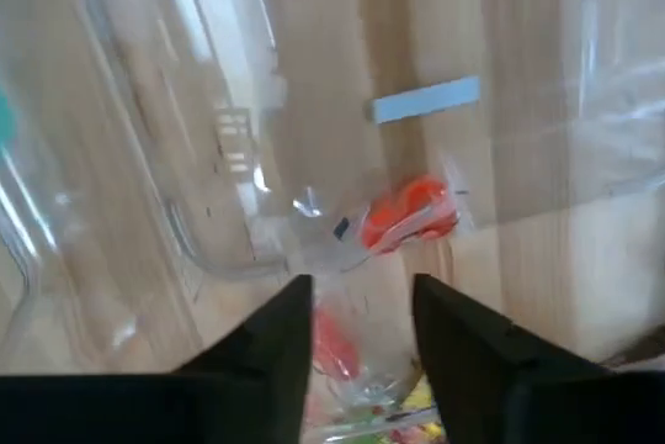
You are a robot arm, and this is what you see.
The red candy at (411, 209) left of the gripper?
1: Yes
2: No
2: No
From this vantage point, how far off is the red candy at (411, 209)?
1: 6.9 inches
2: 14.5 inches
1: 6.9 inches
